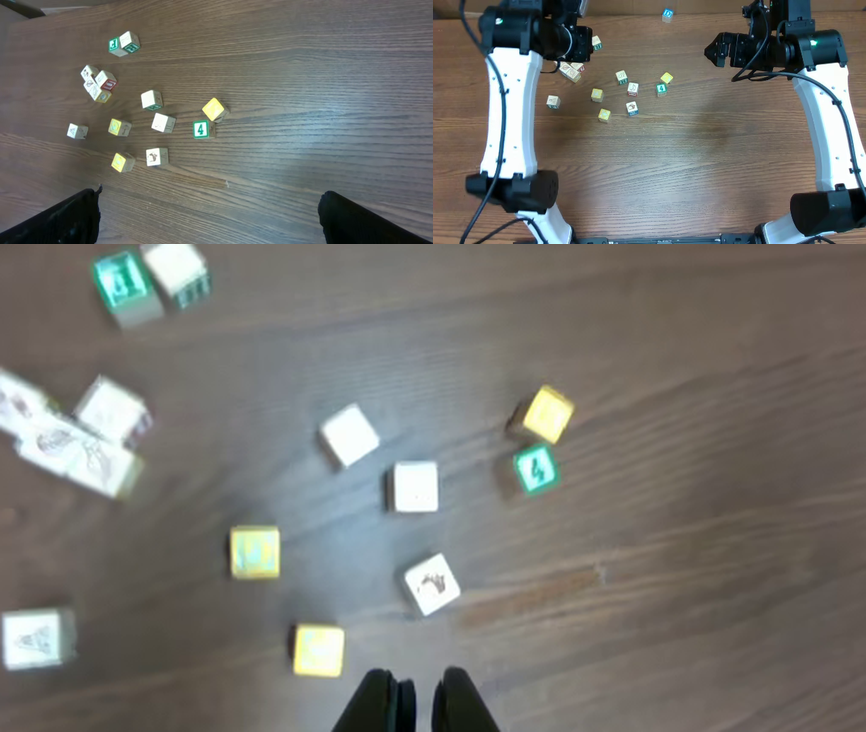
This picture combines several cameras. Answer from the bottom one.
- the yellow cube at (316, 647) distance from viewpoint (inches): 14
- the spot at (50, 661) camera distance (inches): 12
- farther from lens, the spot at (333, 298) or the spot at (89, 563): spot at (333, 298)
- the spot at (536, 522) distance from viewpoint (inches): 17
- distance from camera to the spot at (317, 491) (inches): 15
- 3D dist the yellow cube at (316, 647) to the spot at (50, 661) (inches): 6
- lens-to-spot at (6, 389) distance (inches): 12
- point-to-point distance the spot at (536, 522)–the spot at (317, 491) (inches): 7
